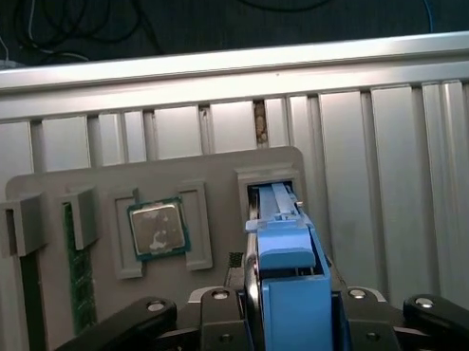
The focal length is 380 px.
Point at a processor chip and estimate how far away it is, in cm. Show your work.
Location: (157, 222)
Edges: (153, 202), (163, 255)
Size in pixels = √((163 - 153)² + (255 - 202)²) = 54 px
Real size ≈ 3.6 cm
Distance from the camera = focal length × real size / size in pixels = 380 × 3.6 / 54 = 25.3 cm
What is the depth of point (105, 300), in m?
0.260
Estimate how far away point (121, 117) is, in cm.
27.0
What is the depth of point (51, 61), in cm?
108.4
